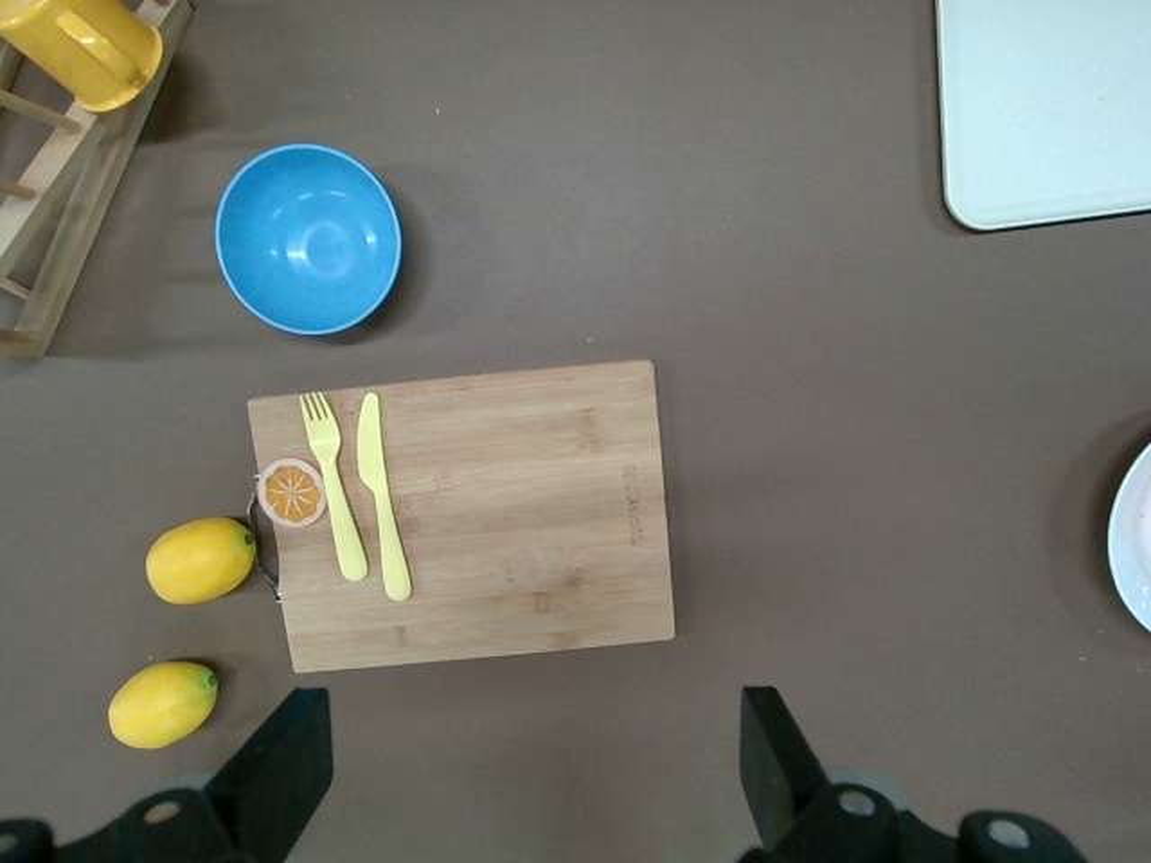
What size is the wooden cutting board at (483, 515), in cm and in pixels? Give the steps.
Actual size: about 32.4 cm
Opposite edges: (275, 534), (664, 499)
Size in the image = sqrt((664 - 275)^2 + (534 - 499)^2) = 391 px
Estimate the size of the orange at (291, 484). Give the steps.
Actual size: about 5.5 cm
Opposite edges: (291, 459), (291, 525)
Size in the image = 525 - 459 = 66 px
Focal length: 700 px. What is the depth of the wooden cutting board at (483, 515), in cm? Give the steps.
Depth = focal length * actual size / size in the image = 700 * 32.4 / 391 = 58.0 cm
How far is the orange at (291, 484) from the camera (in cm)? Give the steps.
Depth = focal length * actual size / size in the image = 700 * 5.5 / 66 = 58.3 cm
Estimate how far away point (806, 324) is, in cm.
56.9
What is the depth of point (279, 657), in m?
0.60
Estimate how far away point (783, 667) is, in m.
0.61
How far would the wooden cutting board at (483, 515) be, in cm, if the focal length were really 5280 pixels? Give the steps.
Depth = focal length * actual size / size in the image = 5280 * 32.4 / 391 = 437.5 cm
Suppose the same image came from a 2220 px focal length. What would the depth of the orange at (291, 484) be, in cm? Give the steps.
Depth = focal length * actual size / size in the image = 2220 * 5.5 / 66 = 185.0 cm
